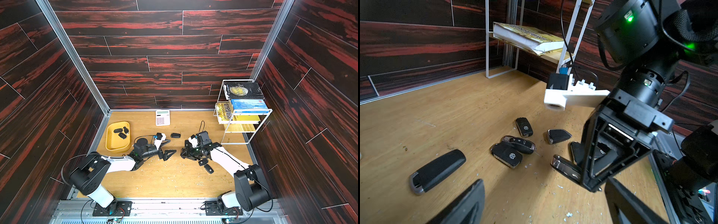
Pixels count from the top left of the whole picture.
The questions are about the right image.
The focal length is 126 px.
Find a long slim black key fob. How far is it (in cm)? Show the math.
Pixel: (437, 172)
Edge pixels: (430, 161), (443, 180)
Span in the image = sqrt((443 - 430)**2 + (180 - 161)**2) = 23 px
Physical span ~ 4.0 cm
Depth = focal length * physical span / span in the image = 126 * 4.0 / 23 = 21.9 cm
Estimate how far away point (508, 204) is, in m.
0.210
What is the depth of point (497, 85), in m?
0.506
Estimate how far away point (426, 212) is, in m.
0.179
